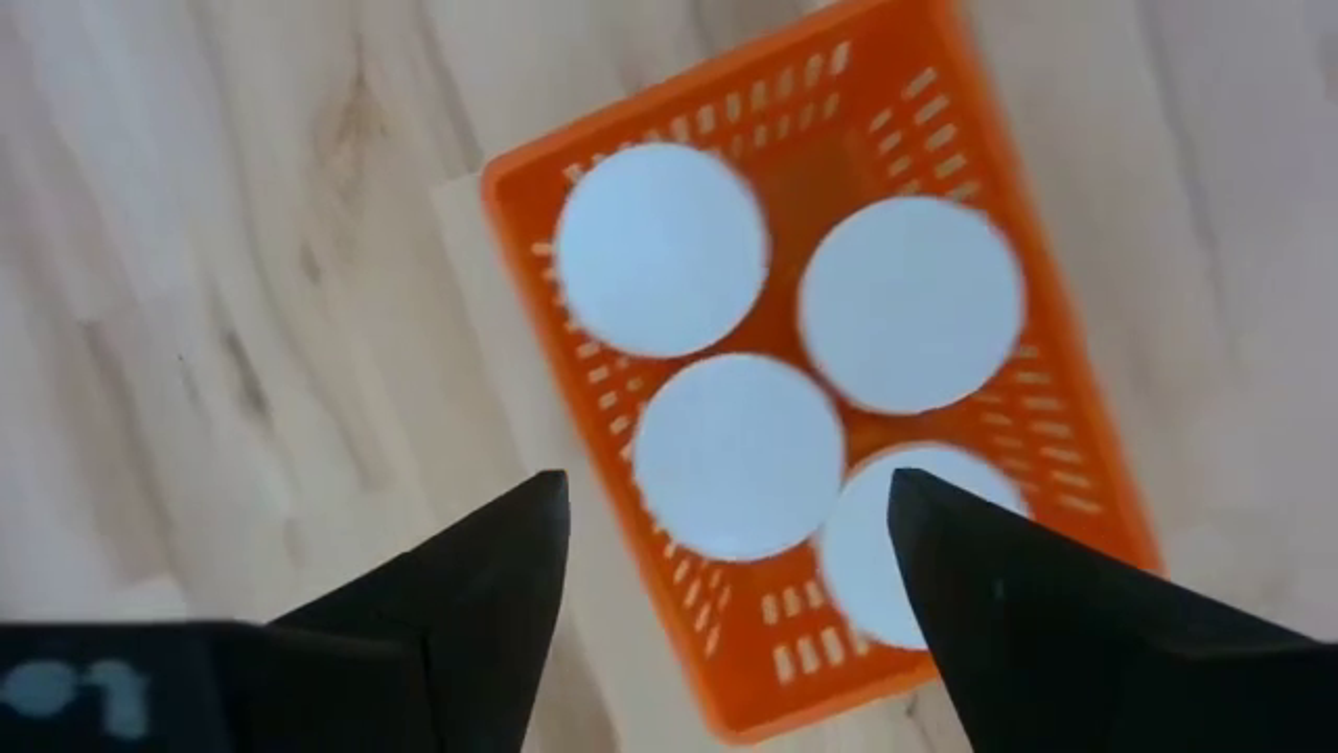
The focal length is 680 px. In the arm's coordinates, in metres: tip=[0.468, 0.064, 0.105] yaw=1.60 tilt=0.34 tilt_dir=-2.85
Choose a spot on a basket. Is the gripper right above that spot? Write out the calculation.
Basket: pixel (847, 86)
Where the gripper would land: (737, 467)
Error right in the image ≈ 0.029 m
Error up in the image ≈ 0.094 m
Image right, in the arm's axes = (cos(yaw), sin(yaw)) = (cos(1.60), sin(1.60)) = (-0.029, 1.000)
Image up, in the arm's axes = (-sin(yaw), cos(yaw)) = (-1.000, -0.029)
Move = error right × image right + error up × image up = 0.029 × (-0.029, 1.000) + 0.094 × (-1.000, -0.029) = (-0.095, 0.026) m
Target = tip + move = (0.468, 0.064) + (-0.095, 0.026) = (0.373, 0.090) m
Length of the move = √((-0.095)² + 0.026²) = 0.098 m
Lined up (within 0.02 m)? 0.098 ≥ 0.02, so no
